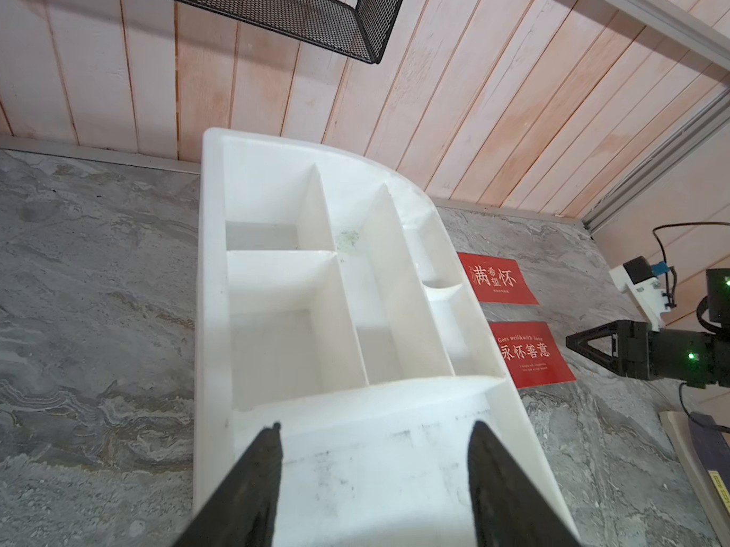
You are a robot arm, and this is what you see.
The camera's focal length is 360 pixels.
**Question:** Lateral offset direction of the organizer located at column 345, row 344 relative to the TCP: left or right?
**Answer:** Left

**Question:** How far does the TCP still need to travel forward to reach the level of the organizer located at column 345, row 344?
**Answer:** About 6.2 cm

